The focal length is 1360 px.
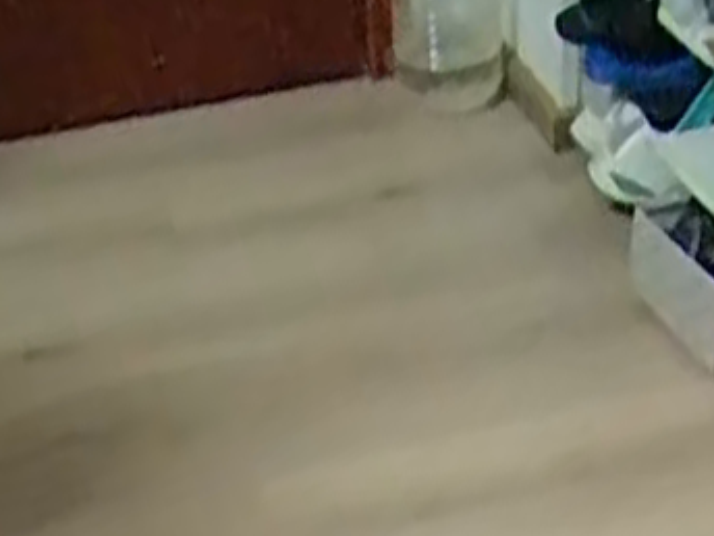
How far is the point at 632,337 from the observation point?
1.47 m

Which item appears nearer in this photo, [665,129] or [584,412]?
[584,412]

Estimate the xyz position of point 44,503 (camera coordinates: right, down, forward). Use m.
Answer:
(-0.295, 0.222, 1.276)

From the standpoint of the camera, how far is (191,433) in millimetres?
1348

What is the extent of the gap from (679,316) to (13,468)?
68.8cm

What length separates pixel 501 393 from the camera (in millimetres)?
1348

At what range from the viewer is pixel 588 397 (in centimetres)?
135.4

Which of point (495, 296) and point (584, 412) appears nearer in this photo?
point (584, 412)

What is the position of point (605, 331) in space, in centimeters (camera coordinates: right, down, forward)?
(26.6, 6.8, 148.0)

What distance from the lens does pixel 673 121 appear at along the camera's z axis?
1487 mm

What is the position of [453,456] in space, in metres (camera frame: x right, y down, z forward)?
(0.086, 0.169, 1.234)

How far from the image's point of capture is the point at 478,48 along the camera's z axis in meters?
1.86

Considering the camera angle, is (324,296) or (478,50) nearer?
(324,296)

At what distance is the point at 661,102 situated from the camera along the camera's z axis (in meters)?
1.50

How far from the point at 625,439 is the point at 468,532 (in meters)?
0.22

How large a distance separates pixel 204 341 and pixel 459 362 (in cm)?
27.1

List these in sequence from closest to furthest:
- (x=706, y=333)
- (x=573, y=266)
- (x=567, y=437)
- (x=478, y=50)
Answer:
(x=567, y=437) → (x=706, y=333) → (x=573, y=266) → (x=478, y=50)

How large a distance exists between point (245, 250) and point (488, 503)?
18.74 inches

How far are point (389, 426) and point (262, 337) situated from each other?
0.813 feet

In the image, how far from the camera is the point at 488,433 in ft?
4.20

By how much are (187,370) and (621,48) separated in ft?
2.06

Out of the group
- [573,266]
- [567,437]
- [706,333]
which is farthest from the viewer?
[573,266]

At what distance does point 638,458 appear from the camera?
127.9cm
